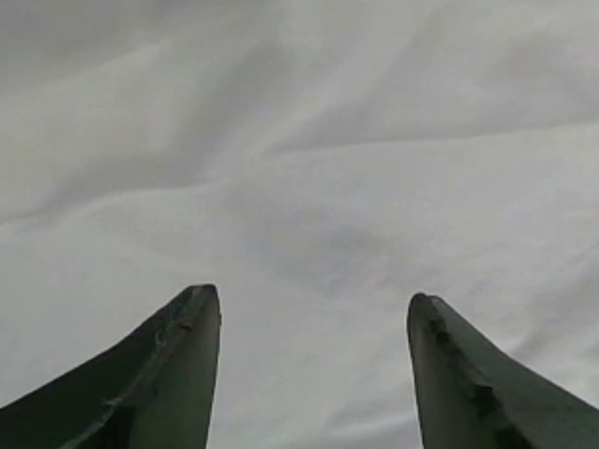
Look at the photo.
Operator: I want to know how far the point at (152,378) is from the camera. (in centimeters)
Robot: From the lens, the point at (152,378) is about 9.7 centimeters away.
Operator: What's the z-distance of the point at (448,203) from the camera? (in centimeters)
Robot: In camera coordinates, the point at (448,203) has a depth of 24.2 centimeters.
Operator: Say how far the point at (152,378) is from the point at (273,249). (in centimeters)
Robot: Going straight from the point at (152,378) to the point at (273,249) covers 14.6 centimeters.
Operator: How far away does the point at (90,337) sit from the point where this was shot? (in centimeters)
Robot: From where the picture was taken, the point at (90,337) is about 25.3 centimeters away.
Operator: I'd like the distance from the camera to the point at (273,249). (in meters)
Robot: The range from the camera to the point at (273,249) is 0.242 meters.
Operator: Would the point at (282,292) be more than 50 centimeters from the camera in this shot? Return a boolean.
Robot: false
